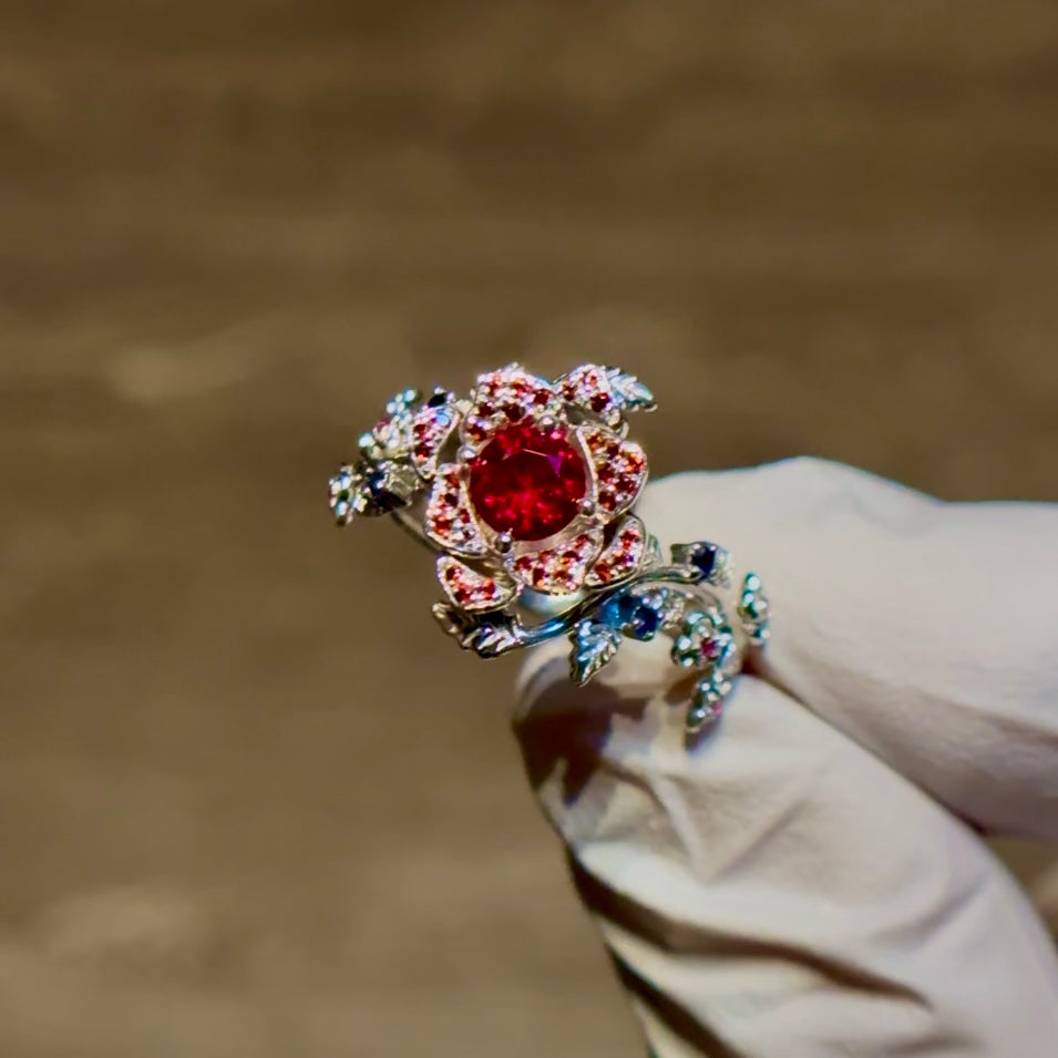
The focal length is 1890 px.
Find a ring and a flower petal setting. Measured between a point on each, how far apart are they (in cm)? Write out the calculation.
Ring: pixel (550, 526), depth ≈ 10.5 cm
Flower petal setting: pixel (506, 402), depth ≈ 10.5 cm
Gap in the image plane ≈ 0.7 cm
Depth gap = 10.5 - 10.5 = 0.0 cm
Total distance = √(gap in the image plane² + depth gap²) = √(0.7² + 0.0²) = 0.7 cm
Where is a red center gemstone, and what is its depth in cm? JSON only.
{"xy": [527, 482], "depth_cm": 10.5}
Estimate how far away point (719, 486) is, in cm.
11.0
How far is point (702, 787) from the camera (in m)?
0.10
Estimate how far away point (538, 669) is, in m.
0.11
